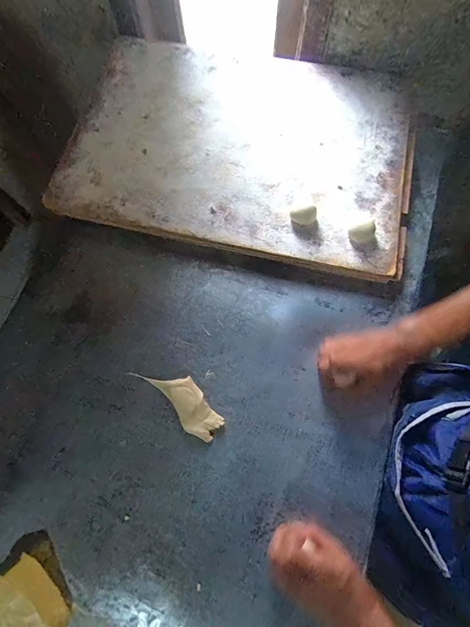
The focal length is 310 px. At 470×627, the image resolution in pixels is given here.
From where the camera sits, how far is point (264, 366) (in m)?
0.480

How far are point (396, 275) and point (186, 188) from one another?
38.3cm

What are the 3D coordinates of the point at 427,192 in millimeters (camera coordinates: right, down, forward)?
(358, -225, 574)

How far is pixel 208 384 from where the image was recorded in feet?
1.551

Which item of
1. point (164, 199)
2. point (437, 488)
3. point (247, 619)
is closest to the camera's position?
point (437, 488)

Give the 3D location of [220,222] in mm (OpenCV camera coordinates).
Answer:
(-24, -155, 523)

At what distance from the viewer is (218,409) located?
18.16 inches

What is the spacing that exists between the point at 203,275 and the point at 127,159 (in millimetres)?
270

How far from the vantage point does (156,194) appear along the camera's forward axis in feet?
1.786

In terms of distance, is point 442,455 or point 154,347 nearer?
point 442,455

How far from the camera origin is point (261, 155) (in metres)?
0.562

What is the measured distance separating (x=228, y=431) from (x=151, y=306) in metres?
0.236

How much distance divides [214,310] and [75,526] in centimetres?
35.7

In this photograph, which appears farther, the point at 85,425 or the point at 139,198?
the point at 139,198

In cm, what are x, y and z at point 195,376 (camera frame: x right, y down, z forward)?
(-6.2, 9.7, 47.8)

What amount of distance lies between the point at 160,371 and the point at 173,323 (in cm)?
7.8

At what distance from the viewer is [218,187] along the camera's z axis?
545mm

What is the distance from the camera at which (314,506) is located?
1.393ft

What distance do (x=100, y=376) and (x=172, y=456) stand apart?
16.6cm

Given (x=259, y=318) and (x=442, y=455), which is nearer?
(x=442, y=455)

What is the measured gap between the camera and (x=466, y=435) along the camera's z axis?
0.365m

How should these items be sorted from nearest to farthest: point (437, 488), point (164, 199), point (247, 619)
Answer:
1. point (437, 488)
2. point (247, 619)
3. point (164, 199)

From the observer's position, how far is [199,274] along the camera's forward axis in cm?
52.6
